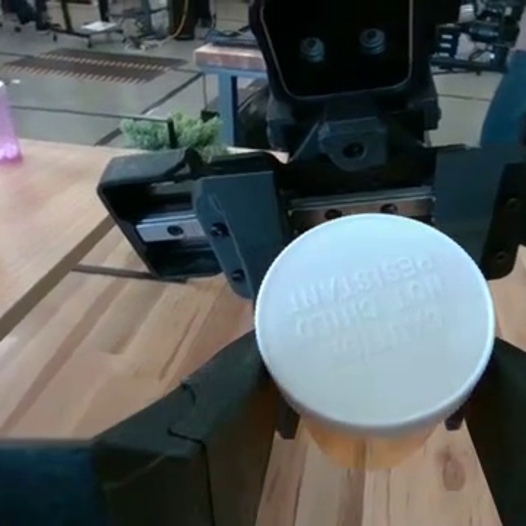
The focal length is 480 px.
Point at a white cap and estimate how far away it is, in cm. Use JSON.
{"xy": [377, 319], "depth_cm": 8.8}
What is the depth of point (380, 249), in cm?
9.4
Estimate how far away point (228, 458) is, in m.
0.07
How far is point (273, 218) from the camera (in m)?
0.15
